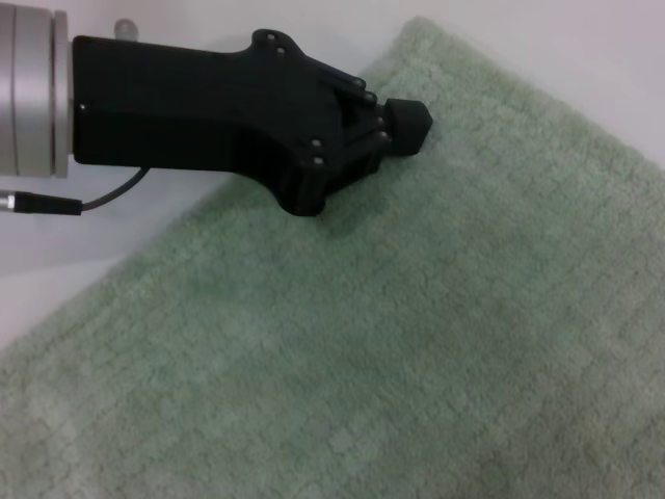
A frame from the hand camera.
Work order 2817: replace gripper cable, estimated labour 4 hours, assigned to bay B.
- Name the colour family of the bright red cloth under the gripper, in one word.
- Green.
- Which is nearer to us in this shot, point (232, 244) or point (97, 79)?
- Point (97, 79)
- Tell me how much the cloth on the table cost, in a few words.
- Can't tell from the photo.
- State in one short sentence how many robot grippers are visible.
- There is one robot gripper visible.
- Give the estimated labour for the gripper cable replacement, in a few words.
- 4 hours.
